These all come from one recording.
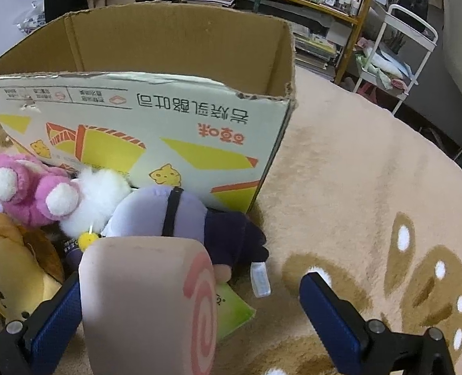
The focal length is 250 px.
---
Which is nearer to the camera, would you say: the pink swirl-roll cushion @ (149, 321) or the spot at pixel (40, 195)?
The pink swirl-roll cushion @ (149, 321)
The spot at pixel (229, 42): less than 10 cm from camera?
Nope
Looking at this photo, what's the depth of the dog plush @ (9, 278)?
10.7 cm
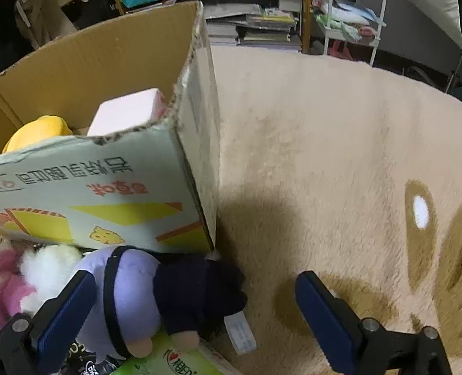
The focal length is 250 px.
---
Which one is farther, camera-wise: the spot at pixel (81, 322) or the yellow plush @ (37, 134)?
The yellow plush @ (37, 134)
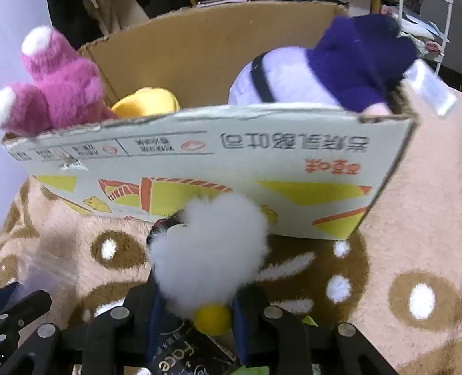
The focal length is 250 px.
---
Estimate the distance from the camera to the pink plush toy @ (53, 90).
9.6 cm
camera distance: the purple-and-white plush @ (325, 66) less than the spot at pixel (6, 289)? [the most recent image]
Yep
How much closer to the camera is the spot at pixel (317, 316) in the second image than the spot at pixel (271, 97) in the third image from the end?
2.1 cm
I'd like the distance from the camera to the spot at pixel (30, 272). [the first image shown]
12.0 cm
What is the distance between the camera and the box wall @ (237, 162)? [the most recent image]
10.2 cm
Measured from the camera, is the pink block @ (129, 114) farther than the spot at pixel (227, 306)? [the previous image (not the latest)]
Yep
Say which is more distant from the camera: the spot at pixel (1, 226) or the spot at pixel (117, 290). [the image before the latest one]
The spot at pixel (1, 226)
